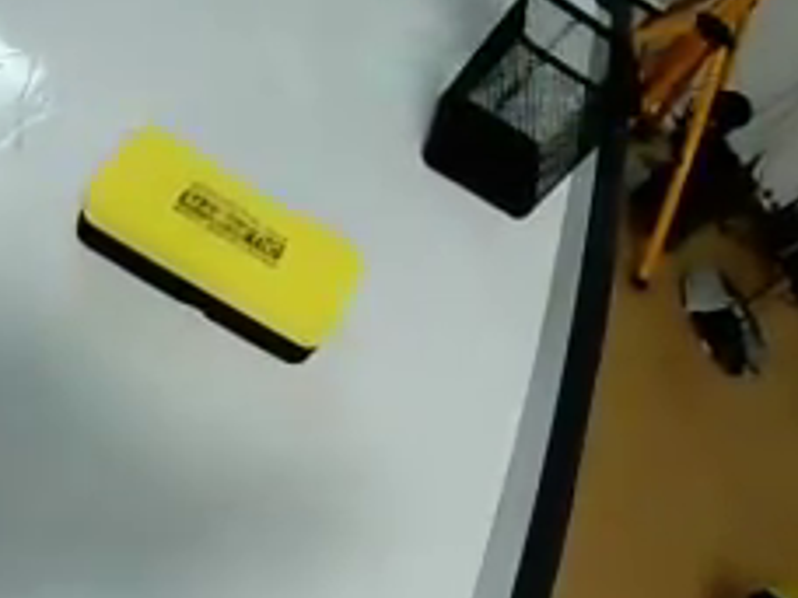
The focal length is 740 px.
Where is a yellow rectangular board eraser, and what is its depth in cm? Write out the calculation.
Pixel: (264, 267)
Opposite edges: (98, 173), (340, 314)
Apparent size = √((340 - 98)² + (314 - 173)²) = 280 px
Real size ≈ 10.9 cm
Distance = focal length · real size / apparent size = 740 · 10.9 / 280 = 28.8 cm
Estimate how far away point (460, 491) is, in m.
0.297
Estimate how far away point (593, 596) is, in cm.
124.3
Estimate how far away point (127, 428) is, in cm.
25.1
